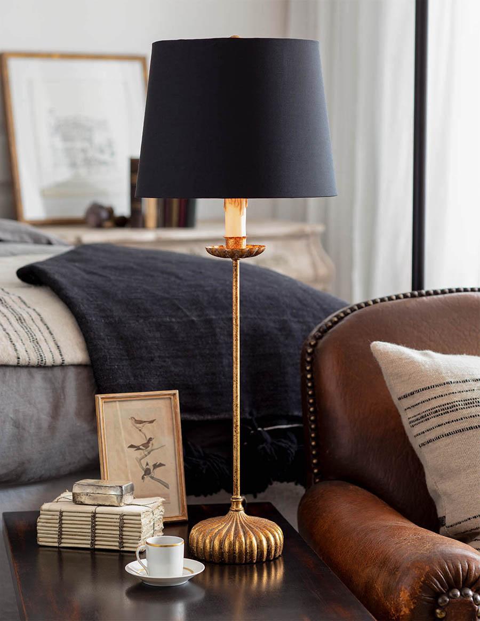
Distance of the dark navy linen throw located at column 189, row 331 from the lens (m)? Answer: Roughly 2.454 m.
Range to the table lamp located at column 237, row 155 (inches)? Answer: It's 72.9 in away.
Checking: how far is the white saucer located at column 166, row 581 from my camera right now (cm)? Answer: Roughly 185.9 cm from the viewpoint.
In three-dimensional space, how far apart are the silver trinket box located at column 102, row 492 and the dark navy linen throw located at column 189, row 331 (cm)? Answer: Around 49.7 cm.
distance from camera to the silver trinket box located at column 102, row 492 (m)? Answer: Roughly 2.046 m.
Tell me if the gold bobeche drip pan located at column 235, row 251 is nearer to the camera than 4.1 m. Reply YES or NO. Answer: YES
